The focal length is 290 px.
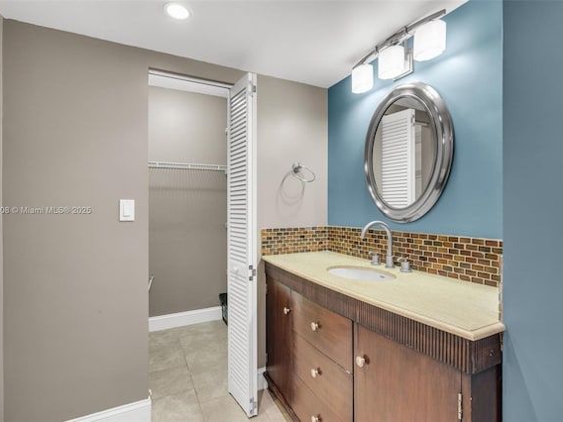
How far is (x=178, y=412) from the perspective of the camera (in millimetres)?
1833

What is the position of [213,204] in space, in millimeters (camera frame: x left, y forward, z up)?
(755, 3228, 72)

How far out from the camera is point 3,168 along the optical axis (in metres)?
1.51

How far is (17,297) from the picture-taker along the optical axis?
1.54 meters

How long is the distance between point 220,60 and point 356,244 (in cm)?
158

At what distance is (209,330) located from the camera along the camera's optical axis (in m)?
3.02

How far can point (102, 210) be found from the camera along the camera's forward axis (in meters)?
1.71

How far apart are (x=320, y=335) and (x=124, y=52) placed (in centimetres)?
198

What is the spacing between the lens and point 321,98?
2.40m

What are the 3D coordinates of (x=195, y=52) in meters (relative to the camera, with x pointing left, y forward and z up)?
(0.54, 1.84, 1.01)

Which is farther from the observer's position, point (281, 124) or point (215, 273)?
point (215, 273)

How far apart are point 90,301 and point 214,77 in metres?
1.62

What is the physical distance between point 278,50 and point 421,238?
1.42 metres

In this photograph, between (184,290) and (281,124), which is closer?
(281,124)

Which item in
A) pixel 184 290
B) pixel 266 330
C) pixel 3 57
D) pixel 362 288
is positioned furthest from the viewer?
pixel 184 290

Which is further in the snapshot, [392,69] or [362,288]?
[392,69]

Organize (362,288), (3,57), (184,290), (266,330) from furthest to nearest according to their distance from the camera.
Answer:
1. (184,290)
2. (266,330)
3. (3,57)
4. (362,288)

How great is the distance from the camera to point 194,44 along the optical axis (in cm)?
175

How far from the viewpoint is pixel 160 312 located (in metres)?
3.02

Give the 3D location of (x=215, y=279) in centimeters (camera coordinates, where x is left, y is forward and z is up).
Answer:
(74, 325, -77)

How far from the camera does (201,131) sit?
3.17 meters

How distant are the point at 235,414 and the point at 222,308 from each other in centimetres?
141

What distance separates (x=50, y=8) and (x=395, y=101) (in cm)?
189
